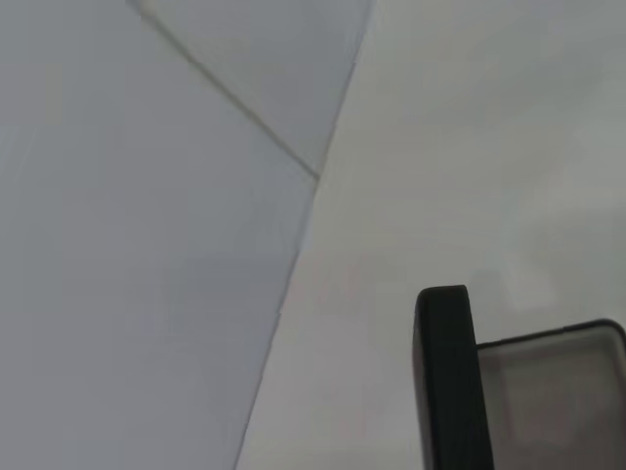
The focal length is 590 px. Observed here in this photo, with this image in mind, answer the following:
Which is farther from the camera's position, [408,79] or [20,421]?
[408,79]

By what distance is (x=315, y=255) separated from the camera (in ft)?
1.491

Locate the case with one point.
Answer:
(451,383)

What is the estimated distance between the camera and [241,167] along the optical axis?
0.418 m

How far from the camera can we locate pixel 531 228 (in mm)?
360

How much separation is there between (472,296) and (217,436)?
0.184 meters

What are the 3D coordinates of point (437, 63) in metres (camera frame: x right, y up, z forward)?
(0.106, 0.142, 0.485)

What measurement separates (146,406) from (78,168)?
0.139 meters

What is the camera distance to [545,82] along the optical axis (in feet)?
1.347

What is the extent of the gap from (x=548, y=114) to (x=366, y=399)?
0.221 m

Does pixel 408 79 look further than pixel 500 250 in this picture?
Yes

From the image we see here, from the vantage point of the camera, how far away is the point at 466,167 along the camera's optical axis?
0.413 meters

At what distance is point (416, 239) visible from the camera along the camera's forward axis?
1.333ft

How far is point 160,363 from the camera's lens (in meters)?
0.354

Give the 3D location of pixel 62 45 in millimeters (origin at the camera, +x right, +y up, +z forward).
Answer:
(-131, 103, 322)

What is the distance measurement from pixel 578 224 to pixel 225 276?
0.721 ft

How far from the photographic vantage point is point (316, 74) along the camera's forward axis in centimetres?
49.6

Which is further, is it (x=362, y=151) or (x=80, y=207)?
(x=362, y=151)
